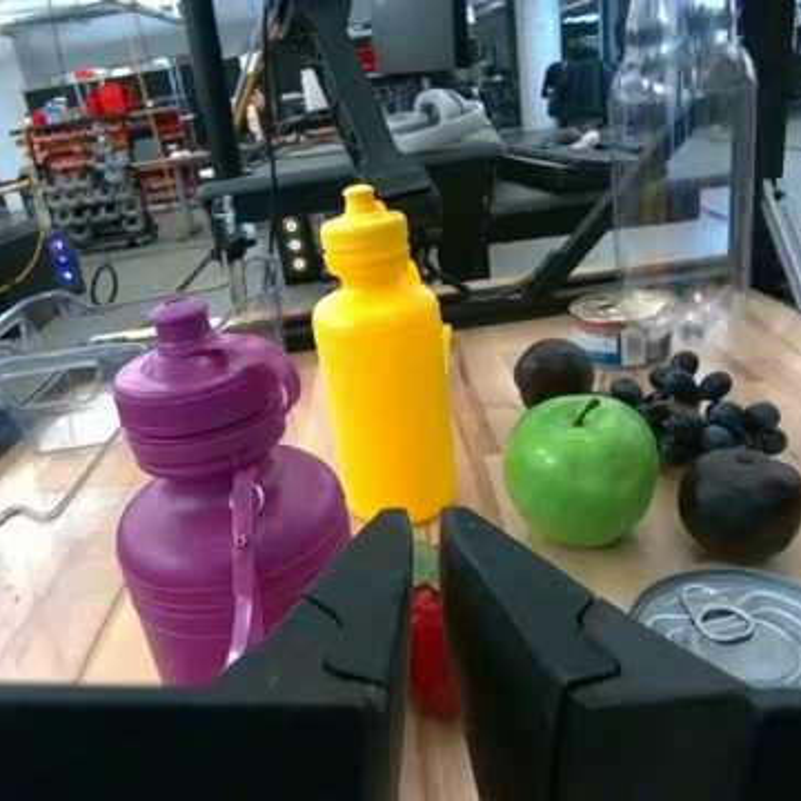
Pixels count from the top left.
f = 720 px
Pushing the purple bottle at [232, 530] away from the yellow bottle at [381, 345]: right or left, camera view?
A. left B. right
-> A.
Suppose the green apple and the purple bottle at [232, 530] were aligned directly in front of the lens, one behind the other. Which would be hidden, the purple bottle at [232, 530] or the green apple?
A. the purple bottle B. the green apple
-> B.
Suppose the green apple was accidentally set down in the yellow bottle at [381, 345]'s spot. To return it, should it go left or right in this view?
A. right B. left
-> A.
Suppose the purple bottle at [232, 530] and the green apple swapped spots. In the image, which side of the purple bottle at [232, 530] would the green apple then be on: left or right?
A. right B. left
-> B.
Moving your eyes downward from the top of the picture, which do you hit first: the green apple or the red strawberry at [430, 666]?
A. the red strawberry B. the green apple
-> B.
